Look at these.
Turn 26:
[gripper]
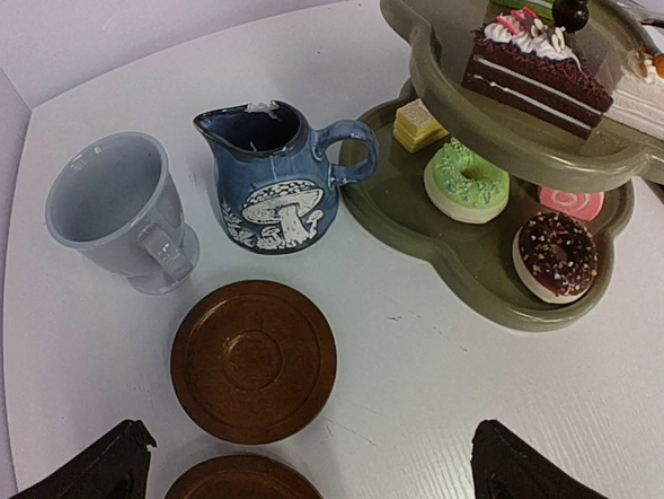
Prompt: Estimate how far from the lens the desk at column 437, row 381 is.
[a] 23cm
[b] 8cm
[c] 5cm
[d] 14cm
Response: a

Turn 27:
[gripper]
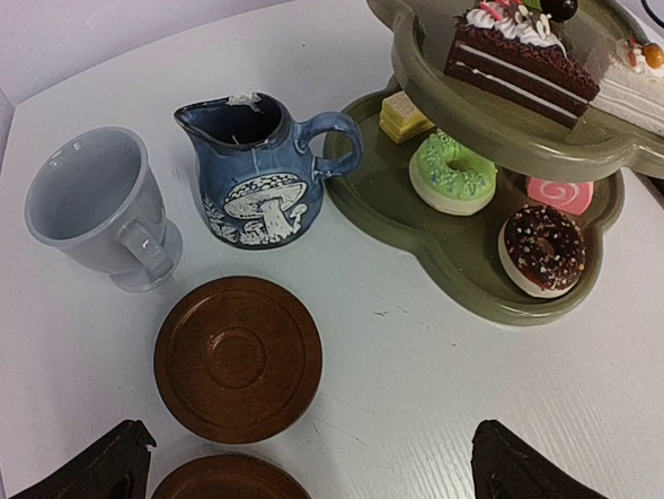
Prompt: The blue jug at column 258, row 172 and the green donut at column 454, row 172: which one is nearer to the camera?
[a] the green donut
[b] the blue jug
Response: b

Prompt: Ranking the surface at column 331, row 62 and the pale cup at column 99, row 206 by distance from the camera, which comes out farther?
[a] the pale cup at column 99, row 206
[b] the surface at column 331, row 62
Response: b

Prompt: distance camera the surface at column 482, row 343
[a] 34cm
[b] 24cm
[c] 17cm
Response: b

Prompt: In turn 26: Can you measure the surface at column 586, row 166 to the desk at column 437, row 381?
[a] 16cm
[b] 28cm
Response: a

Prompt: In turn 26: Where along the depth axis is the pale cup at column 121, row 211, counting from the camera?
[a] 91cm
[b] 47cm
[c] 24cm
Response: c

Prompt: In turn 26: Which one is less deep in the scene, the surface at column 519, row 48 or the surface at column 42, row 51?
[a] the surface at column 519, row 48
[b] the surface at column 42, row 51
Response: a

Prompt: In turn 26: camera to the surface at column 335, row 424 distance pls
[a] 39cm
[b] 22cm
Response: b

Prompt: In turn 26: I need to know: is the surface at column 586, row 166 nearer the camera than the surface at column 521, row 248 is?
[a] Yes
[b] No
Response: a

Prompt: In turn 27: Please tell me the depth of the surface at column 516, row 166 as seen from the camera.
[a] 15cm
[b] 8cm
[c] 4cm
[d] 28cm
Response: a

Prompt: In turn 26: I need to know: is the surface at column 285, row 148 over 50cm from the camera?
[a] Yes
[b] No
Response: b

